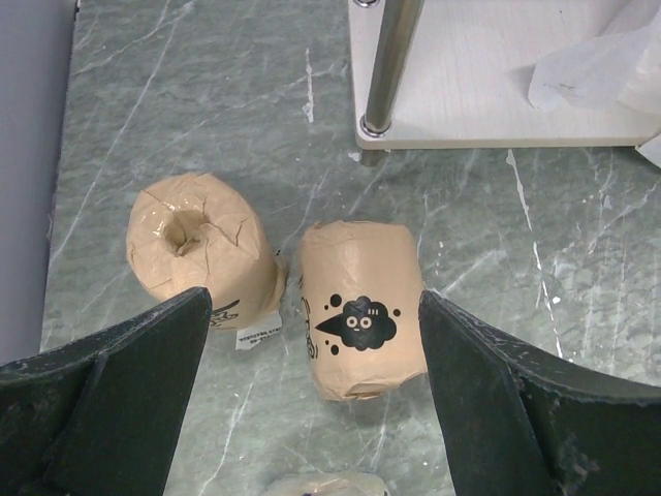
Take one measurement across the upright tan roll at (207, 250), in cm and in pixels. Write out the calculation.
Actual span ≈ 15.9 cm
Edges: (133, 205), (282, 297)
Apparent span = √((282 − 133)² + (297 − 205)²) = 175 px
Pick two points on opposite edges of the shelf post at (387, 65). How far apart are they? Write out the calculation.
Actual span ≈ 2.3 cm
Edges: (374, 62), (403, 70)
Apparent span = √((403 − 374)² + (70 − 62)²) = 30 px
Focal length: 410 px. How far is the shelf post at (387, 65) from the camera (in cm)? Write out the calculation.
Distance from the camera = focal length × actual span / apparent span = 410 × 2.3 / 30 = 31.4 cm
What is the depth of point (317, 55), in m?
0.489
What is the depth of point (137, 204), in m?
0.314
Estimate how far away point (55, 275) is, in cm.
40.3
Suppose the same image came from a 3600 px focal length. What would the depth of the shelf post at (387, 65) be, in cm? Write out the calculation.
Distance from the camera = focal length × actual span / apparent span = 3600 × 2.3 / 30 = 276.0 cm
